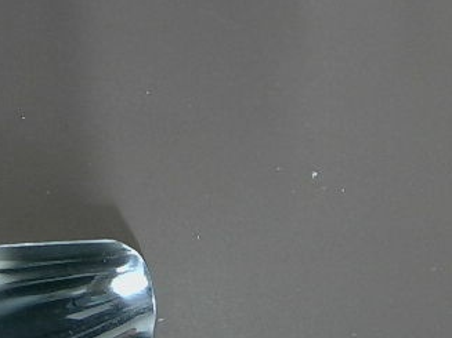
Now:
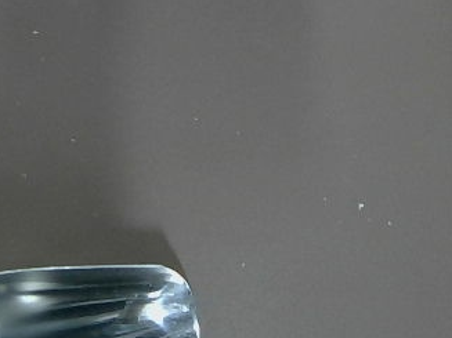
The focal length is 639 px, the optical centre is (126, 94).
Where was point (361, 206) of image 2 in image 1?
[315, 174]
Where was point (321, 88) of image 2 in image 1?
[271, 58]
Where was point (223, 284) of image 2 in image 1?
[179, 258]
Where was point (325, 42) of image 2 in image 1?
[274, 11]
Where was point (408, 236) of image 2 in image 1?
[362, 203]
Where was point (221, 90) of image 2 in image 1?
[172, 62]
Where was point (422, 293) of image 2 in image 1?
[377, 259]
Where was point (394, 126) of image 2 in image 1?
[345, 93]
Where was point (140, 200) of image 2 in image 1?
[93, 176]
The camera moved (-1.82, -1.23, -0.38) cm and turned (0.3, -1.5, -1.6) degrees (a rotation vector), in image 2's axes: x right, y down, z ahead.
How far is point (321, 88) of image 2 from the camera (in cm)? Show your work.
Same point in image 1: (271, 58)
Lens distortion: small
With the camera's turn undone = (271, 58) rotated by (-0.3, 1.5, 1.6) degrees = (290, 65)
Parallax in x = 290 - 321 = -31 px
Pixels from centre = 290 - 126 = 164 px
Depth = (focal length · move right - pixels from centre · move ahead) / parallax = (639 · (-1.82) - 164 · (-0.38)) / (-31) = (-1162.98 - (-62.32)) / (-31) = -1100.66 / (-31) = 35.5 cm
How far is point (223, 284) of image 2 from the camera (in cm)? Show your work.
Same point in image 1: (179, 258)
Lens distortion: small
With the camera's turn undone = (179, 258) rotated by (-0.3, 1.5, 1.6) degrees = (191, 264)
Parallax in x = 191 - 223 = -32 px
Pixels from centre = 191 - 126 = 65 px
Depth = (focal length · move right - pixels from centre · move ahead) / parallax = (639 · (-1.82) - 65 · (-0.38)) / (-32) = (-1162.98 - (-24.7)) / (-32) = -1138.28 / (-32) = 35.6 cm
